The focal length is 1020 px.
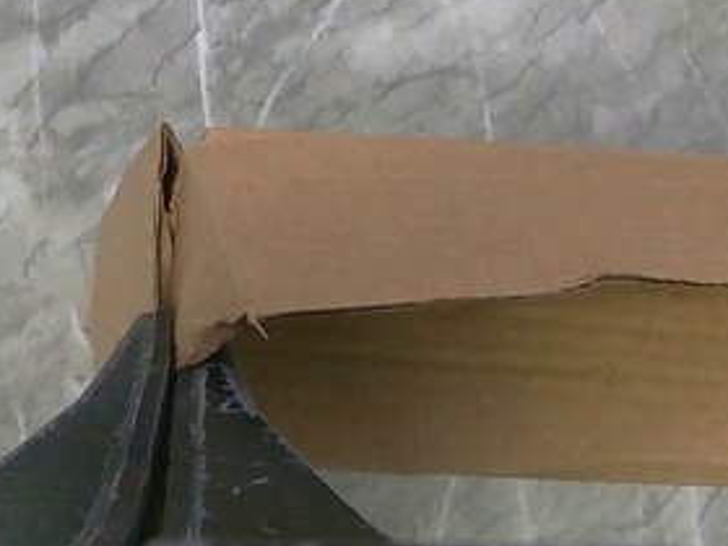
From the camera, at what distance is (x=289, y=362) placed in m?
0.171

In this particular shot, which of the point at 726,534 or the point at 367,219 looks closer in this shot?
the point at 367,219

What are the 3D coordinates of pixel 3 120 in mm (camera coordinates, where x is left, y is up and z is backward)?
(85, 36, -230)

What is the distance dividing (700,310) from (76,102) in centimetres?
14.4

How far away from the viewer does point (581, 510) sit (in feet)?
0.924

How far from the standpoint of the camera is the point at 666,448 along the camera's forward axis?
19.2cm

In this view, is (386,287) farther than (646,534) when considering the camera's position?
No

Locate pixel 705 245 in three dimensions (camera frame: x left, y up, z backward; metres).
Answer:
(-0.049, 0.004, -0.156)

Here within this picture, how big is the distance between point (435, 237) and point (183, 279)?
0.119ft

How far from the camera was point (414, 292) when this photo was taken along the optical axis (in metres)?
0.133

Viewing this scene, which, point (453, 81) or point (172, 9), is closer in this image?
point (172, 9)

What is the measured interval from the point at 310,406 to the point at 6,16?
0.127m

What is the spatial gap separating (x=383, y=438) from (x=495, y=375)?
0.022 metres

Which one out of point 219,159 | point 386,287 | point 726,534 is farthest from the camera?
point 726,534

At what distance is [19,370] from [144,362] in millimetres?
124

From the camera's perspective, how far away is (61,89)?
0.235 meters

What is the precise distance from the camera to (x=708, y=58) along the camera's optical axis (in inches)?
11.84

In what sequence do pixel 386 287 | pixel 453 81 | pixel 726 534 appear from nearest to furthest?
pixel 386 287
pixel 453 81
pixel 726 534

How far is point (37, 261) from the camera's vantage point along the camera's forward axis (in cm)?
23.2

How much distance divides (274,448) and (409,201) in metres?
0.069

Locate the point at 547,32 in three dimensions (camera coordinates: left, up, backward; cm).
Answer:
(-4.9, 6.6, -28.3)

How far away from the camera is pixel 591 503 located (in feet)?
0.927

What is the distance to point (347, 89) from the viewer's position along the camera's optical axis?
10.30 inches
